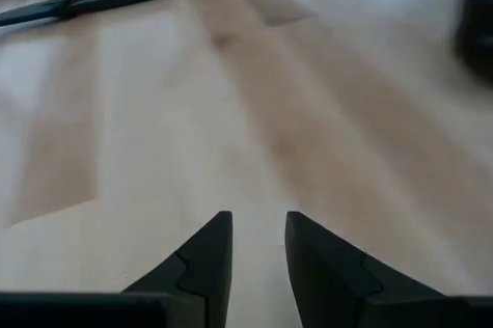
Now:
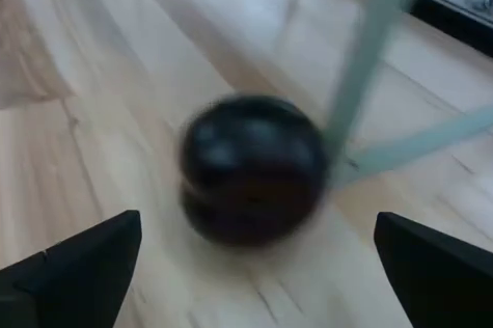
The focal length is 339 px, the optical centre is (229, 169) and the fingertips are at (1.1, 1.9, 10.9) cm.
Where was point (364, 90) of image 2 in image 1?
out of view
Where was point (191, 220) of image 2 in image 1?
[467, 63]
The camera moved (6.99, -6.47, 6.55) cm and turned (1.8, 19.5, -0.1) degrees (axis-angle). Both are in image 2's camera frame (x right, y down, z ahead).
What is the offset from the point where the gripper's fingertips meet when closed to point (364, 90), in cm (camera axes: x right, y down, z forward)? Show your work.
In image 1: out of view, so can't triangulate
Estimated depth ≈ 12.6 cm
Right of the camera = (x - centre x) · depth / focal length = (364 - 229) · 12.6 / 339 = 5.0 cm
Down from the camera = (y - centre y) · depth / focal length = (90 - 169) · 12.6 / 339 = -2.9 cm
Offset = (right, down, depth) - fingertips = (5.0, -2.9, 12.6) - (1.1, 1.9, 10.9) = (3.9, -4.8, 1.7) cm
Between the fingers? no
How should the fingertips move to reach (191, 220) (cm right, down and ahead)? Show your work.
In image 1: (467, 63)
Lens distortion: small
With the camera's turn undone = (467, 63) rotated by (-1.8, -19.5, 0.1) degrees = (322, 90)
Shift in x = 322 - 191 = 131 px
Pixels from centre = 322 - 229 = 93 px
Depth = (focal length · move right - pixels from centre · move ahead) / shift = (339 · 6.99 - 93 · 6.55) / 131 = (2369.61 - 609.15) / 131 = 1760.46 / 131 = 13.4 cm
Right of the camera = (x - centre x) · depth / focal length = (191 - 229) · 13.4 / 339 = -1.5 cm
Down from the camera = (y - centre y) · depth / focal length = (220 - 169) · 13.4 / 339 = 2.0 cm
Offset = (right, down, depth) - fingertips = (-1.5, 2.0, 13.4) - (1.1, 1.9, 10.9) = (-2.6, 0.1, 2.5) cm
Between the fingers? no
